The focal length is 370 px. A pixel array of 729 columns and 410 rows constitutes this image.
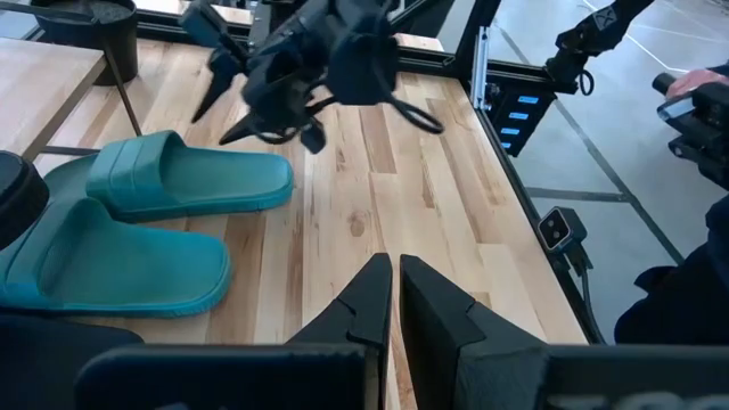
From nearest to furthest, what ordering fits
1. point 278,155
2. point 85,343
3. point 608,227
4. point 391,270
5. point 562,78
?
point 391,270 < point 85,343 < point 278,155 < point 562,78 < point 608,227

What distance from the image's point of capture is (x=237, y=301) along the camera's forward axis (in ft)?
1.248

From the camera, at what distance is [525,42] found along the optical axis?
279.6 centimetres

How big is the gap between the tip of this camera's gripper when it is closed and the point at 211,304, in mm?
296

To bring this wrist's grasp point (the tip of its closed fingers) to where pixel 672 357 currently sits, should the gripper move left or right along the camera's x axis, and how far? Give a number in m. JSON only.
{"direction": "right", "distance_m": 0.020}

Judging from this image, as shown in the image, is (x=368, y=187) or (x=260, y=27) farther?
(x=260, y=27)

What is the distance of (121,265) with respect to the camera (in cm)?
35.1

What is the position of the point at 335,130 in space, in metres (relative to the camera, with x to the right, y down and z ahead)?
(-0.051, -0.125, 0.590)

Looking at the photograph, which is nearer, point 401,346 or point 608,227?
point 401,346

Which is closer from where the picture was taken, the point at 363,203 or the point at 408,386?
the point at 408,386

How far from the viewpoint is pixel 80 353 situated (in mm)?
288

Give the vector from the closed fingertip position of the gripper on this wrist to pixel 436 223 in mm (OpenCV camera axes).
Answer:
(84, 2, 389)

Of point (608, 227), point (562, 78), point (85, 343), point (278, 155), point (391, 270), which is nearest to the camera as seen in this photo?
point (391, 270)

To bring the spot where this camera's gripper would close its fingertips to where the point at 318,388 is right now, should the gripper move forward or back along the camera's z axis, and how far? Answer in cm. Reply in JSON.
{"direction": "back", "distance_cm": 7.4}

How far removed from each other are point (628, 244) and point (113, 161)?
1976 mm

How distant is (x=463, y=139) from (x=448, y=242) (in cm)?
23.9

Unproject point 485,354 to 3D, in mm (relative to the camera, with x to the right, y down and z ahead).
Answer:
(17, 21, 52)

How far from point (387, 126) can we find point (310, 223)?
25.0cm

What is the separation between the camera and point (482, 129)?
0.675 metres

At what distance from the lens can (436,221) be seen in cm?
50.2

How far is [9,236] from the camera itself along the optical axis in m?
0.209

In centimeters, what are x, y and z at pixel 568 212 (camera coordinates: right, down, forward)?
(25.7, 0.5, 46.8)

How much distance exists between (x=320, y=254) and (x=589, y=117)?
2.603m

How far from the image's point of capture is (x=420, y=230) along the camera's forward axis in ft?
1.597

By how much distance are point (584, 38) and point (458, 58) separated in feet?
0.840

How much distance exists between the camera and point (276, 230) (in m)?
0.445

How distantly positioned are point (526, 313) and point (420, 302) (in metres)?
0.412
